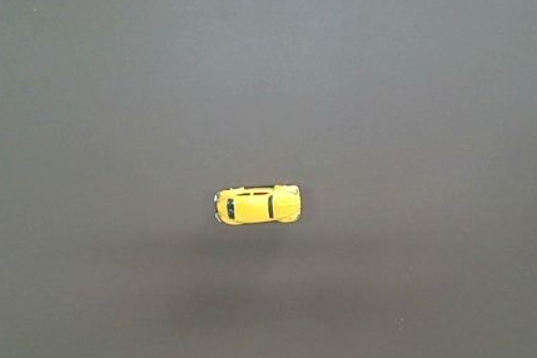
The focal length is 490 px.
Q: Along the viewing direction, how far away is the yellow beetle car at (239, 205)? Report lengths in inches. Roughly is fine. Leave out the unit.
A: 24
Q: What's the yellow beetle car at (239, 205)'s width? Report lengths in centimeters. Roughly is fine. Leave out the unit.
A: 4
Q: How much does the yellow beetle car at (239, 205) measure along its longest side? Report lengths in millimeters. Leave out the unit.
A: 108
